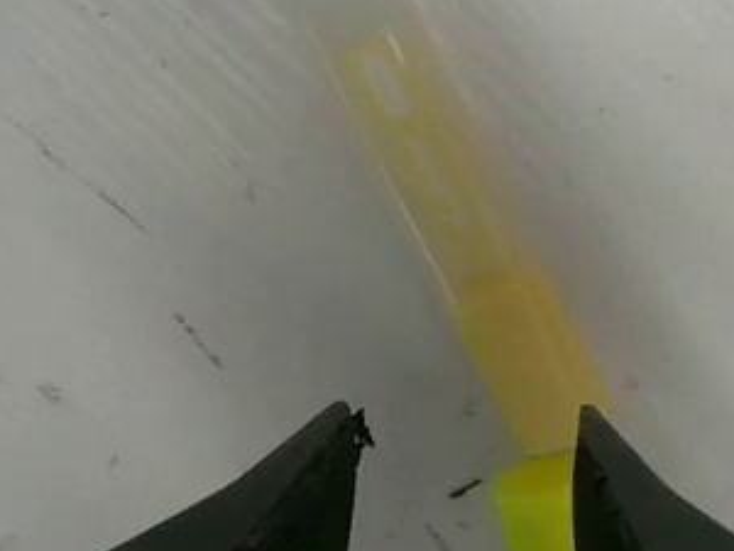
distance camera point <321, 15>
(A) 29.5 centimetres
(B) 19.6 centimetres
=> B
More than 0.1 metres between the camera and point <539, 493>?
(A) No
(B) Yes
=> B
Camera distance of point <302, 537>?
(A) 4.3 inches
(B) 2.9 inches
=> A
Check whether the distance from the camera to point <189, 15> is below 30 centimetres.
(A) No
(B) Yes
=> B
